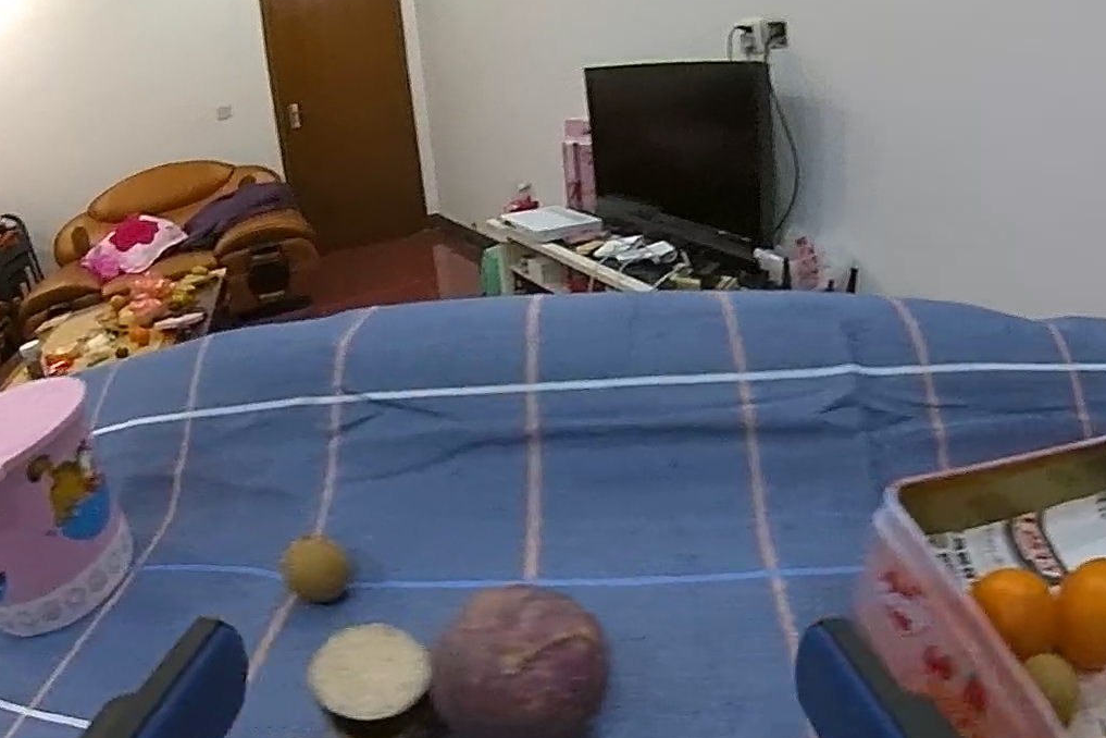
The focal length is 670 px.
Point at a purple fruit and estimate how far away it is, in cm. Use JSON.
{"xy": [522, 666], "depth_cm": 15.2}
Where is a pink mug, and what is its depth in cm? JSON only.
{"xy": [8, 483], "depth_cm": 19.7}
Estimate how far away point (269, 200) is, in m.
3.144
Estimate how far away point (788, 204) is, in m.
1.471
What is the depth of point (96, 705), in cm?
18.9
